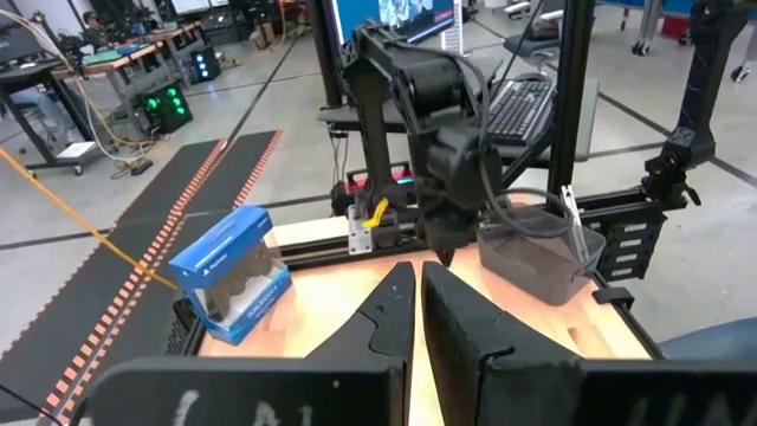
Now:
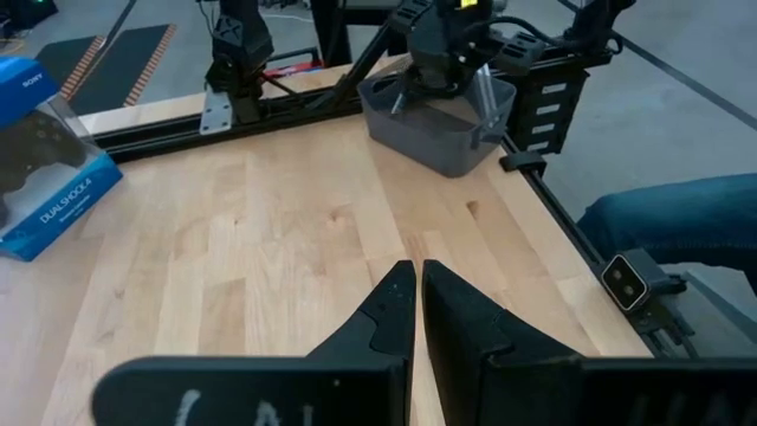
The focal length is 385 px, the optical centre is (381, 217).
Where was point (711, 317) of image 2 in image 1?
out of view
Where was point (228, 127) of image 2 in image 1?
[370, 250]
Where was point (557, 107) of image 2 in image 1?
[639, 241]
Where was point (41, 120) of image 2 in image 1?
[258, 246]
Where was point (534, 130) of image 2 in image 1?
[618, 259]
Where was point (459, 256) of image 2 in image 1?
hidden
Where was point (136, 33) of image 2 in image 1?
[250, 138]
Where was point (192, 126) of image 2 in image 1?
[341, 245]
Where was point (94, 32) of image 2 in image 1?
[218, 136]
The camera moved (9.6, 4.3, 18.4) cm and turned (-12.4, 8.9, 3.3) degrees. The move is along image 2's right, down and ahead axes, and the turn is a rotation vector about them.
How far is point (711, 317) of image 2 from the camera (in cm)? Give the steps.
In image 1: out of view, so can't triangulate
Depth by eye ≈ 117.0 cm
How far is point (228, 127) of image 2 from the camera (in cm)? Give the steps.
In image 1: (370, 250)
Lens distortion: small
Corrected for the turn = (370, 250) rotated by (12.4, -8.9, -3.3) degrees = (309, 168)
Parallax in x = 309 - 228 = 81 px
Pixels from centre = 309 - 381 = -72 px
Depth = (focal length · move right - pixels from centre · move ahead) / parallax = (385 · 9.6 - (-72) · 18.4) / 81 = (3696 - (-1324.8)) / 81 = 5020.8 / 81 = 62.0 cm
